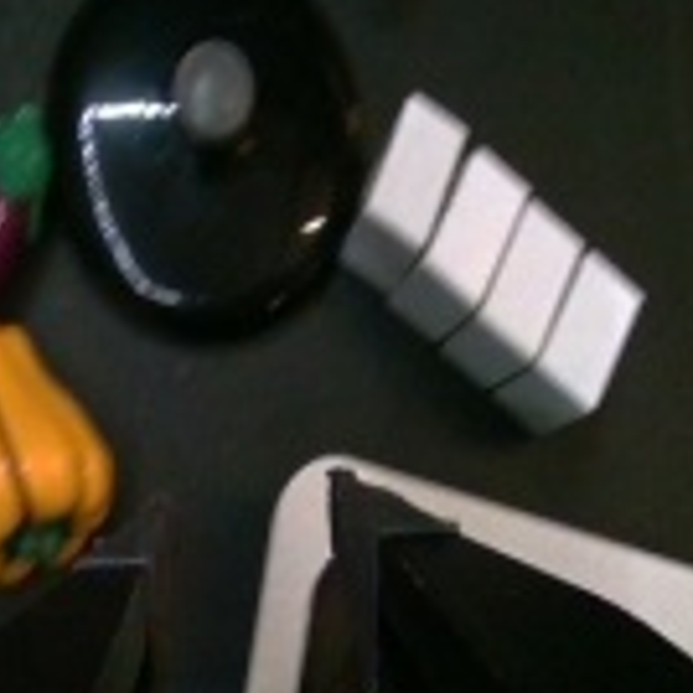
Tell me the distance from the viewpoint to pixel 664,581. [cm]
26 cm
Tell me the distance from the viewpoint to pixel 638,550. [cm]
28 cm
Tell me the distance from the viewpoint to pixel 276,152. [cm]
27 cm
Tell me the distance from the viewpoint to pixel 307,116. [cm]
27 cm
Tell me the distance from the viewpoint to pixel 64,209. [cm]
25 cm
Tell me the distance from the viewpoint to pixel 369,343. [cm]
27 cm
